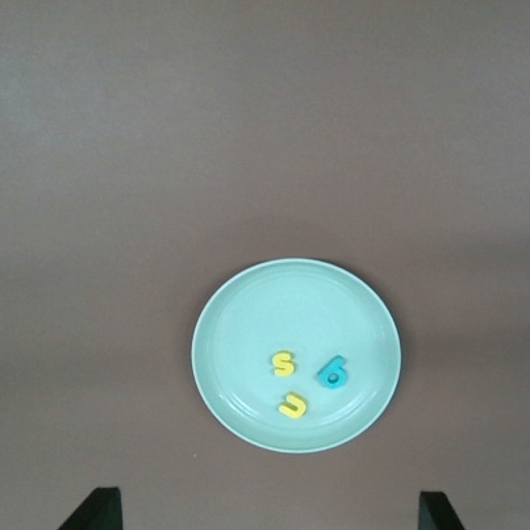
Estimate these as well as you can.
### Robot self-check: advance 500 mm in gripper direction; still short of the round mint-green plate at x=303, y=308? (Y/N)
N

### To point the jaws dead-on at the round mint-green plate at x=303, y=308, how much should they move horizontally and vertically in the gripper frame?
right 9 mm, up 31 mm

